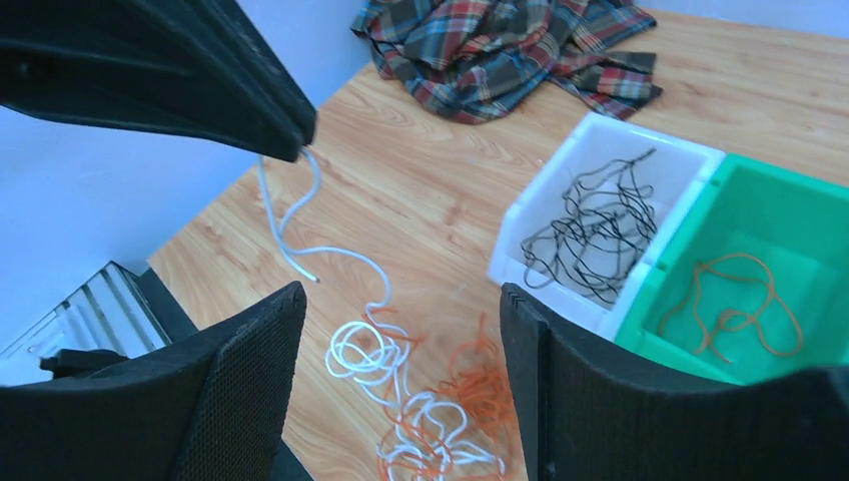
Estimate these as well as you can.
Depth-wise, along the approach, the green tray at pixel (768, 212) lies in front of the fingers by 0.163 m.
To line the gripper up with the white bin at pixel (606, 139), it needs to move 0.180 m right.
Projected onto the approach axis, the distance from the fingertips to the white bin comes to 0.251 m.
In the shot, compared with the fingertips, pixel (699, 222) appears higher.
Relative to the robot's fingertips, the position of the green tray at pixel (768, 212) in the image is higher.
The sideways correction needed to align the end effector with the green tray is 0.292 m right.
